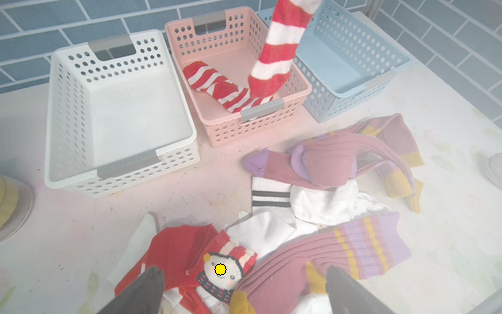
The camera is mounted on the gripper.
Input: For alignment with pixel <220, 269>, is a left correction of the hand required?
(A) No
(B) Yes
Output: (B) Yes
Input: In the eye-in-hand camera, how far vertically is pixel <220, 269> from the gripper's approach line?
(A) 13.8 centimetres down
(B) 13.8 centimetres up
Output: (A) 13.8 centimetres down
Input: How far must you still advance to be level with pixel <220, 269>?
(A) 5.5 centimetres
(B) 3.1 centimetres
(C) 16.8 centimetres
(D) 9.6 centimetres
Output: (D) 9.6 centimetres
